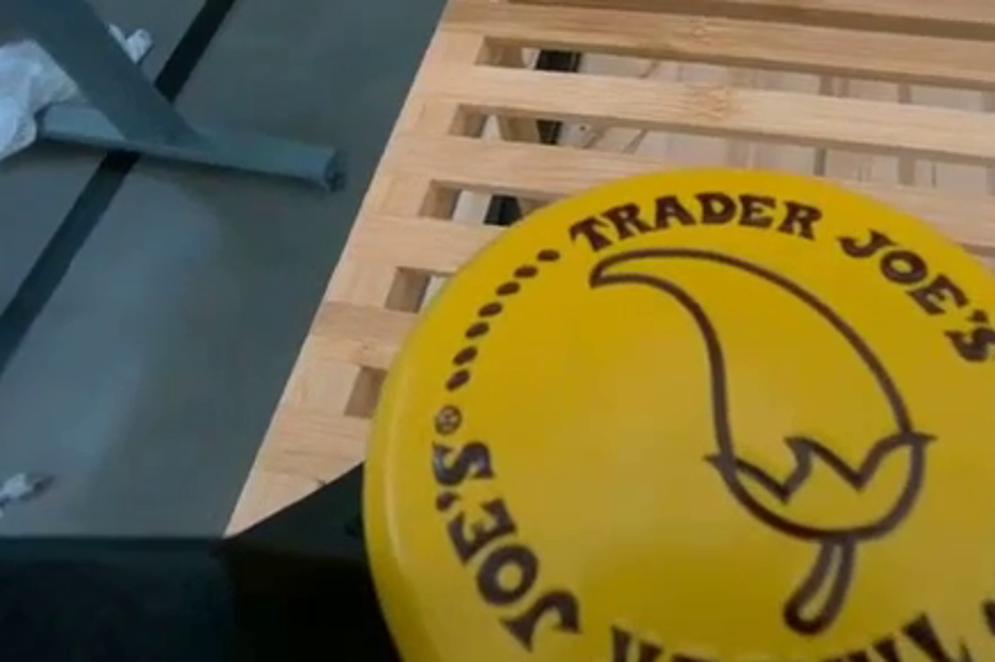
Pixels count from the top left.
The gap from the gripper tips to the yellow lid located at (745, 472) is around 5.1 centimeters.
